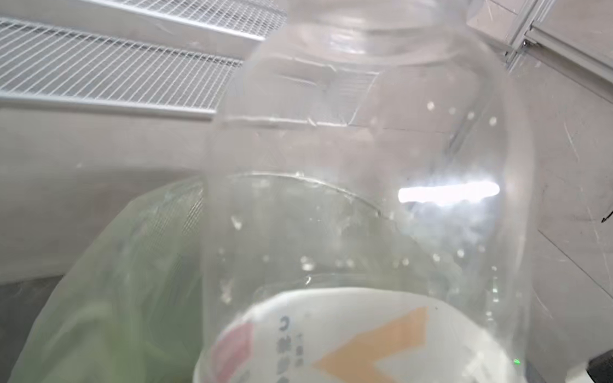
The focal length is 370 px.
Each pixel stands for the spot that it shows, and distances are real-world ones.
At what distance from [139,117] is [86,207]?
0.136m

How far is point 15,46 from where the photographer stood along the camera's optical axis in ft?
1.095

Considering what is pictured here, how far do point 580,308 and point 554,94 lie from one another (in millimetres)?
386

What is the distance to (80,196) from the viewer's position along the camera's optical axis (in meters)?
0.508

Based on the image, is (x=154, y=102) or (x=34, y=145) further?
(x=34, y=145)

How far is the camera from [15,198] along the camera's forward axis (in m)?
0.474

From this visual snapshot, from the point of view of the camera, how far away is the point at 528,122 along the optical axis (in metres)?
0.688

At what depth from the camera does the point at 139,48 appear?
403mm

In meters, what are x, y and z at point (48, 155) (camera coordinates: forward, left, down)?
(0.460, 0.285, -0.038)

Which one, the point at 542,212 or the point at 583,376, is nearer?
the point at 583,376

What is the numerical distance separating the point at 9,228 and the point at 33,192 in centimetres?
5.3

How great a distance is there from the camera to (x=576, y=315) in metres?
0.637

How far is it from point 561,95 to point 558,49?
7.9cm

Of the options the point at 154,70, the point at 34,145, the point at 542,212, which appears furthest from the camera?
the point at 542,212

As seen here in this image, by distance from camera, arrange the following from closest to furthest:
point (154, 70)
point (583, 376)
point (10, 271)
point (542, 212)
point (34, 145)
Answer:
1. point (583, 376)
2. point (154, 70)
3. point (34, 145)
4. point (10, 271)
5. point (542, 212)

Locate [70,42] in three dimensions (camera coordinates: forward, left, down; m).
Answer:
(0.366, 0.207, -0.125)

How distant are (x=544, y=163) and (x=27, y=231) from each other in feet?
2.738

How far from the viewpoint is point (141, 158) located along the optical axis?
0.514 m

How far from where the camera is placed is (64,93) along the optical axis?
31.5cm

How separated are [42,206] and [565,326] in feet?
2.849

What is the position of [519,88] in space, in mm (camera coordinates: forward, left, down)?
(708, -442, -199)

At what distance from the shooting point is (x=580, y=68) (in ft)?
2.013
